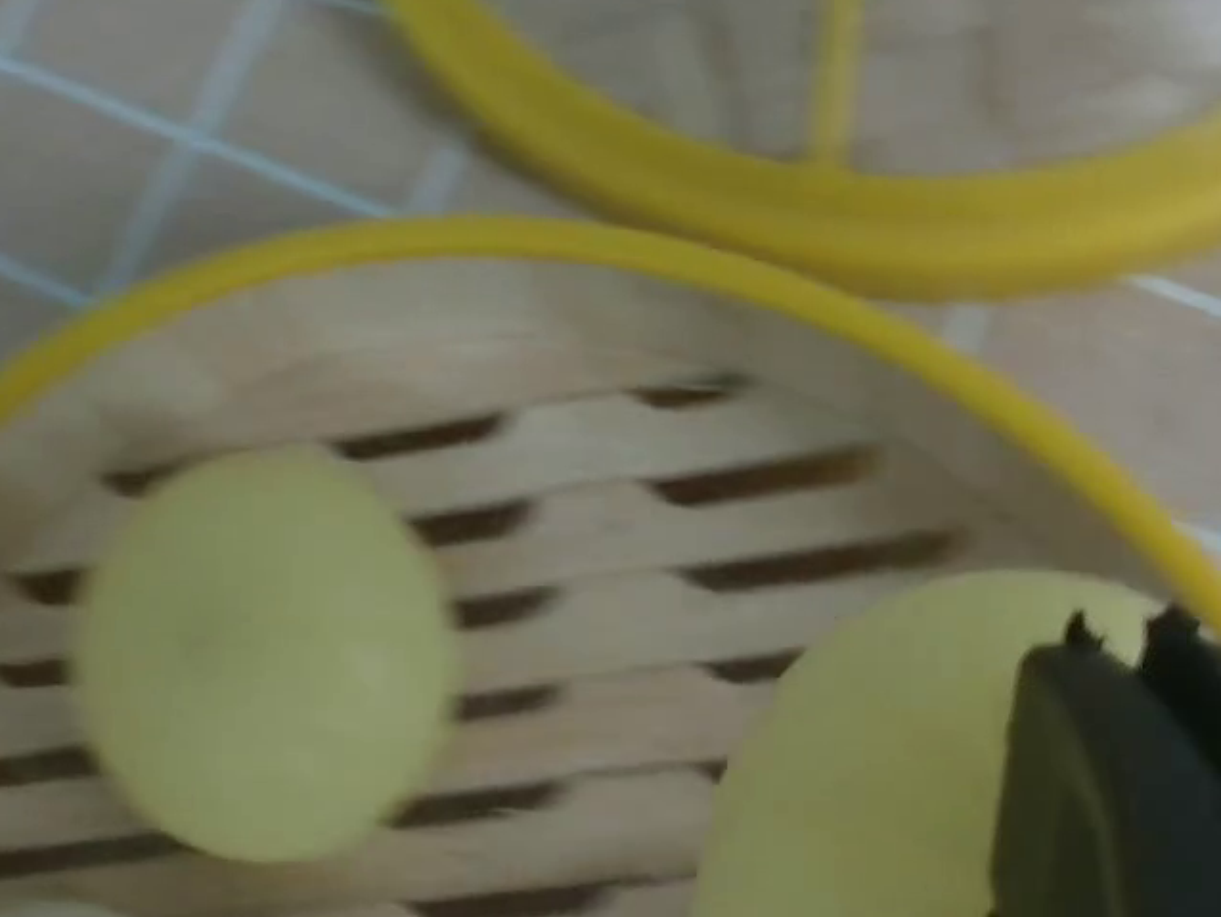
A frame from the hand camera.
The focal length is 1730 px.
Pushing the yellow bun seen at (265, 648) rightward: does that bring it nearer the image centre?
Answer: Yes
From which side should air be blown at the yellow bun to move it toward the photo's middle, left or right?
Answer: Left
